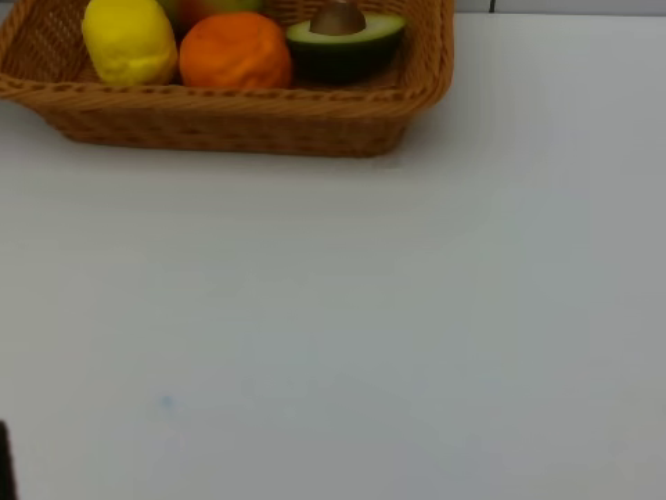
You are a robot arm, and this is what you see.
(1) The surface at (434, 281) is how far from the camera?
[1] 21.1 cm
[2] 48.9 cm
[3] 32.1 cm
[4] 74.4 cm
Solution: 2
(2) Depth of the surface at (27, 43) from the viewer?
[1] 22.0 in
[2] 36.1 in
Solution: 1
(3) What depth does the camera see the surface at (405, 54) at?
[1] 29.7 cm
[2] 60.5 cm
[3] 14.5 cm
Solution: 2
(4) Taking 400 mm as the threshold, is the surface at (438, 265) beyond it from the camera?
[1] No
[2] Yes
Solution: 2
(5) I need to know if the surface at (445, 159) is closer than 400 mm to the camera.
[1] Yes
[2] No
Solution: 2
